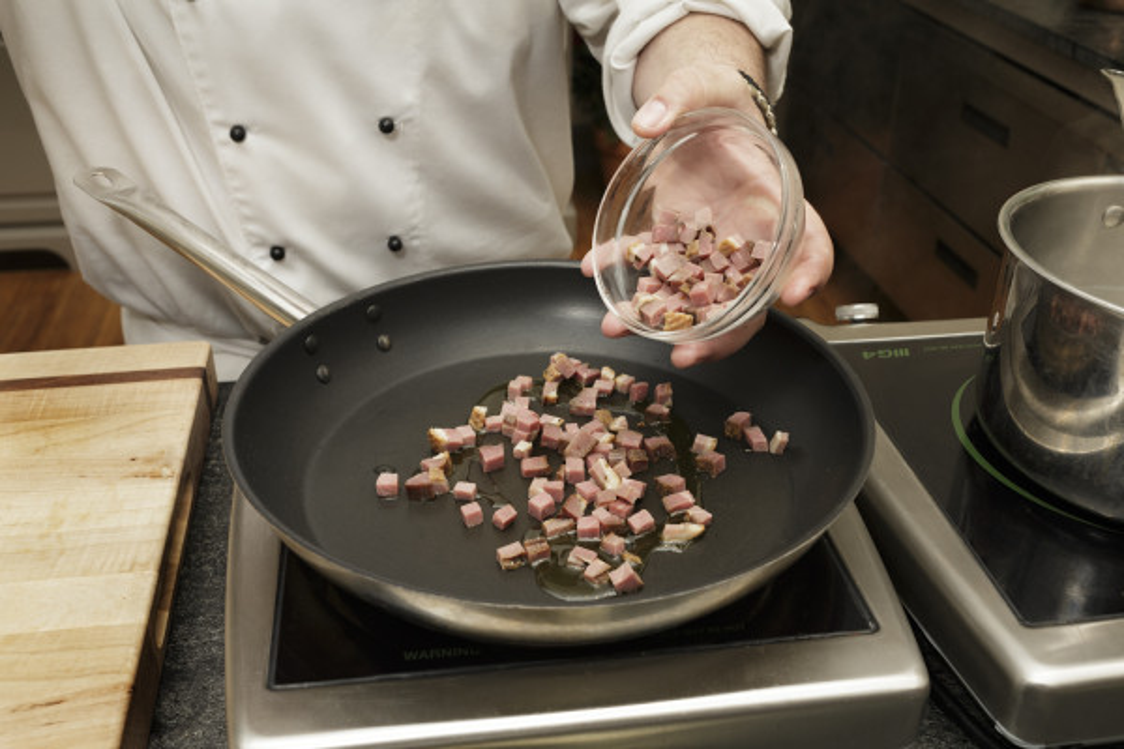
**camera to the pot handle located at (195, 244) distance pls
No need to be exact.**
750 mm from the camera.

**camera to point (330, 53) distance pls
No need to be exact.**
832 mm from the camera.

**camera to the clear glass bowl distance pls
No need to be exact.**
747 mm from the camera.

**camera to point (686, 249) distance pls
No need to be exact.**
743 mm from the camera.

**camera to point (90, 616) distance pls
No need to be exact.**
628 mm from the camera.

**camera to point (115, 534) distance pls
No need to be exact.**
666 mm from the camera.

**Based on this photo, what's the distance between the pot handle located at (195, 244) and point (90, 616)? No need to be exact.**
About 201 mm.

